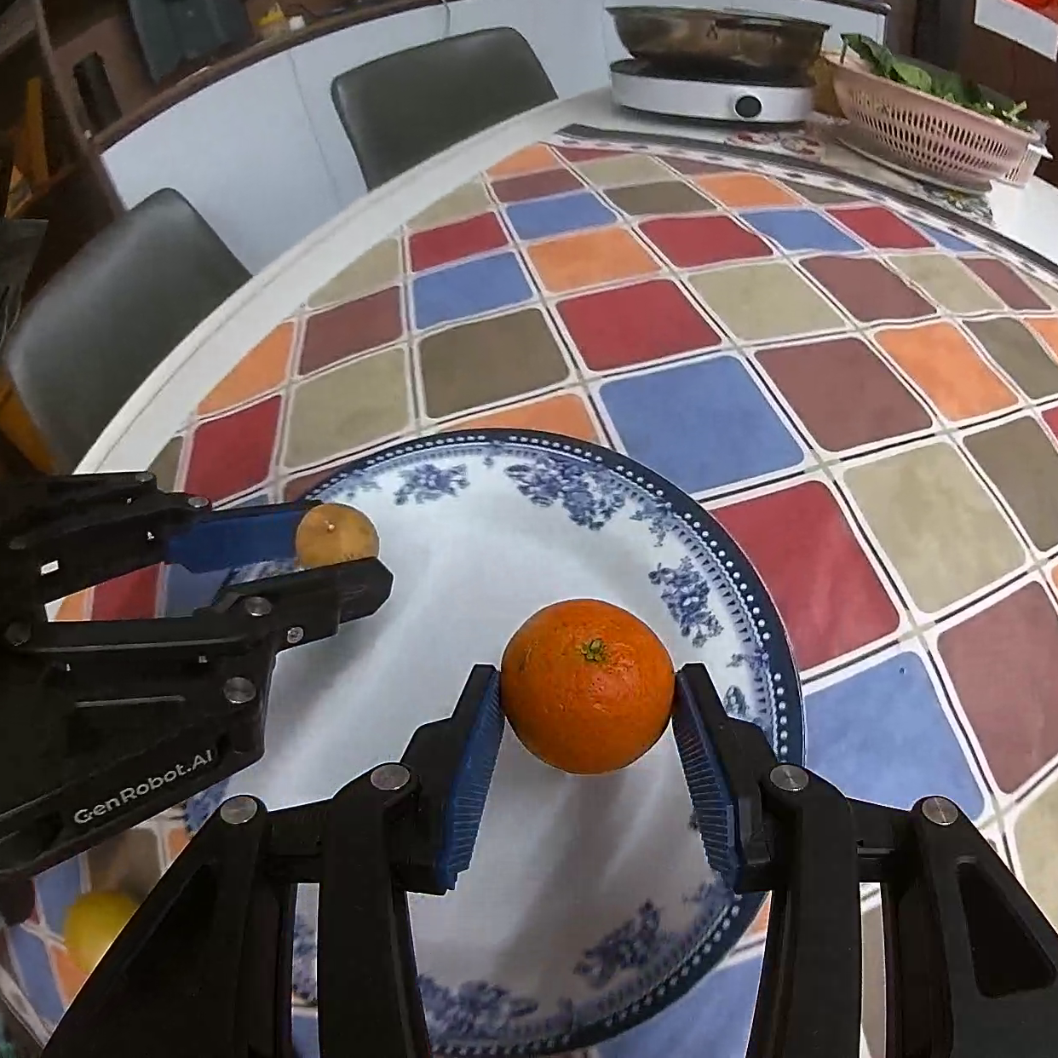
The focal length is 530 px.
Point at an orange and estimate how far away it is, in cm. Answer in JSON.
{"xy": [587, 679], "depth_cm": 10.5}
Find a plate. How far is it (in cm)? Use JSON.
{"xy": [587, 910], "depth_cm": 12.1}
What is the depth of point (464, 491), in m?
0.193
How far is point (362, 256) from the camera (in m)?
0.331
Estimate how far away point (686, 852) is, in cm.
12.5
